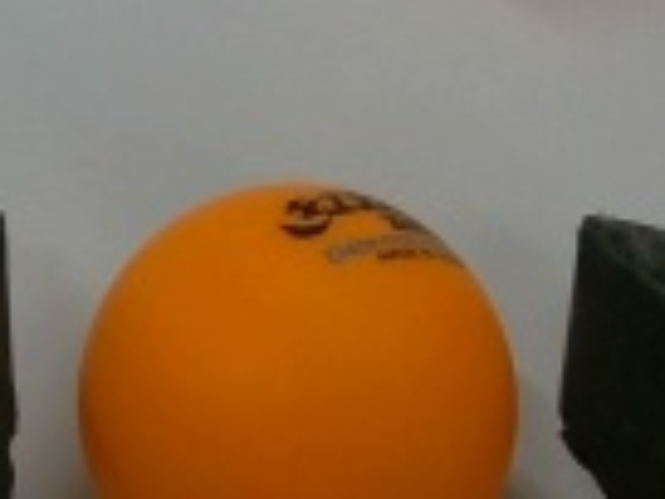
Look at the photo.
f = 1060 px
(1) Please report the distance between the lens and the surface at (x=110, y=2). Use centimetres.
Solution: 14.9
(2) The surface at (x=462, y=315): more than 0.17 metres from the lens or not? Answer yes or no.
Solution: No
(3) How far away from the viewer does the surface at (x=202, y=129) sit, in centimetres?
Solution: 13.9
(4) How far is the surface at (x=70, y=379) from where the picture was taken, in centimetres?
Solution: 11.9
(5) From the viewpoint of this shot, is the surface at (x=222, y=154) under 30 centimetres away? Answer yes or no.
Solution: Yes
